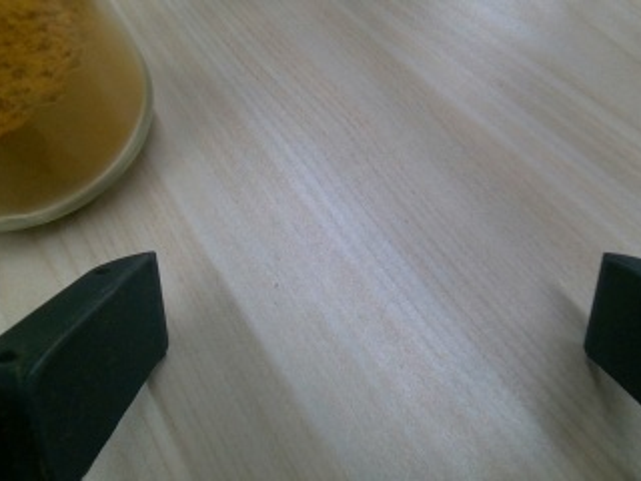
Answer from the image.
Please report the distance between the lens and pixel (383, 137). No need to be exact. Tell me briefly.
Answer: Relative to the camera, pixel (383, 137) sits at a depth of 6 cm.
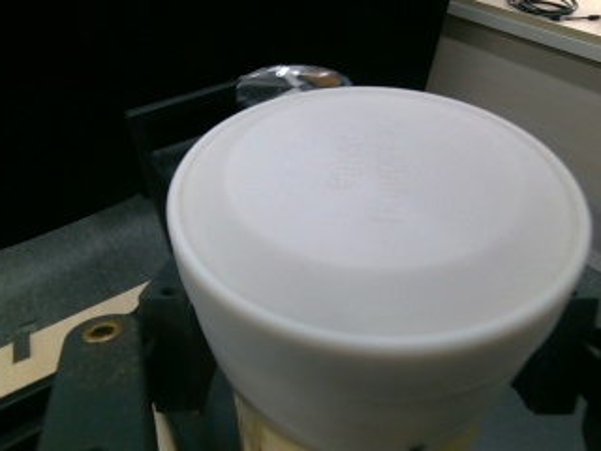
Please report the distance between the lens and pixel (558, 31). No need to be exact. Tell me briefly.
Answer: Relative to the camera, pixel (558, 31) sits at a depth of 151 cm.
